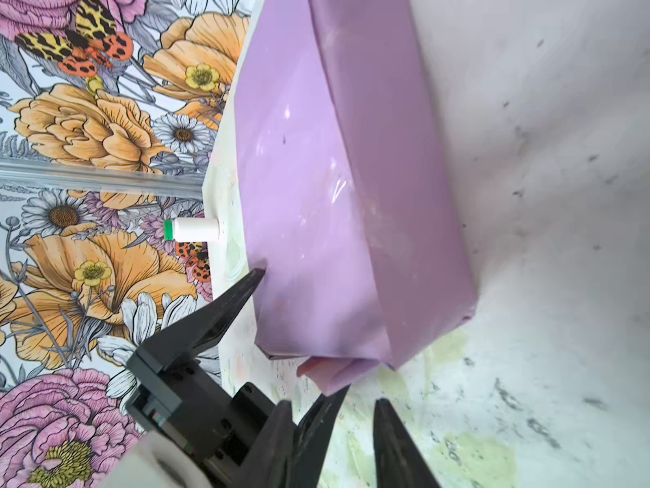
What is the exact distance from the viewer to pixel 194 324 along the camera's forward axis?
170 millimetres

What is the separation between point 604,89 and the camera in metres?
0.102

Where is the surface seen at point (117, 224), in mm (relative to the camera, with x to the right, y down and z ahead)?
(-534, -46, 723)

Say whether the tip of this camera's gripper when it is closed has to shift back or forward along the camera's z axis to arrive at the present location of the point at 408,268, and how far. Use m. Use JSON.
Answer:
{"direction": "forward", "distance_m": 0.019}

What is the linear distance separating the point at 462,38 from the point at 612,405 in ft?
0.559

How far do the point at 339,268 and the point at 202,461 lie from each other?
130 millimetres

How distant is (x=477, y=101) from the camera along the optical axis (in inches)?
5.57

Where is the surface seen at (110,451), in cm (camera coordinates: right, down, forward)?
(-45.7, 41.3, 57.1)

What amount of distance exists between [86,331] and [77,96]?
45.4cm

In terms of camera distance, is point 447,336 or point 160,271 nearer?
point 447,336

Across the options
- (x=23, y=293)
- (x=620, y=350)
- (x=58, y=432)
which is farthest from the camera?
(x=23, y=293)

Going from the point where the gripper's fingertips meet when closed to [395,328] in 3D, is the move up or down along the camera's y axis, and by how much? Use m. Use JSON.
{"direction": "up", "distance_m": 0.025}

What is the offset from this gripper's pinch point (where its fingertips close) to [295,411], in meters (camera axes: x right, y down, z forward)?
(-0.037, 0.134, 0.231)

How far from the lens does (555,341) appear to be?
0.370ft

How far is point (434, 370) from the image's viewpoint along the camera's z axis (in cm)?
16.2

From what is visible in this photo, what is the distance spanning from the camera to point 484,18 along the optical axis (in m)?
0.139

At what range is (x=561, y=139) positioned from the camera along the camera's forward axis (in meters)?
0.113

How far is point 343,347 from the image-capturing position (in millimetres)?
115

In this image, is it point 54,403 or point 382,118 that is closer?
point 382,118

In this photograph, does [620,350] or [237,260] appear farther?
[237,260]

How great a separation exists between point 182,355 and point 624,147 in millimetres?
228

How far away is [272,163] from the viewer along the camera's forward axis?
0.567 feet

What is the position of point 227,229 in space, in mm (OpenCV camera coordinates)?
(-199, -25, 568)

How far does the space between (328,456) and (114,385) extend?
23.46 inches

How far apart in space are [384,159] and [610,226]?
0.088 meters

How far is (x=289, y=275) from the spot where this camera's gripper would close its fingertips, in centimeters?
7.9

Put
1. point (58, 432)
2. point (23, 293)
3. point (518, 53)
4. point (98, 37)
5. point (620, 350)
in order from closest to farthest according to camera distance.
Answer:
point (620, 350) < point (518, 53) < point (98, 37) < point (58, 432) < point (23, 293)
